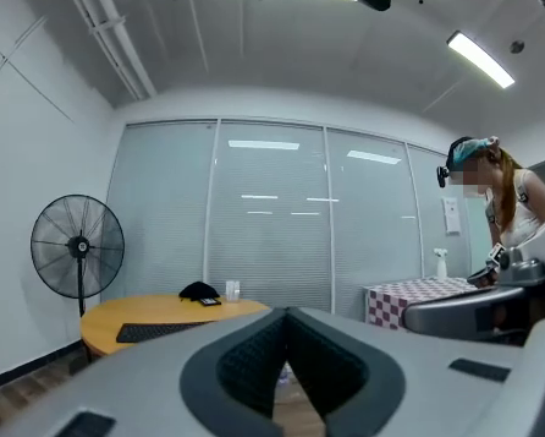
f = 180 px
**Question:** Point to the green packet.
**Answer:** Green packet not visible

**Question:** Camera-to-black keyboard range (m)? Number only.
**Answer:** 0.59

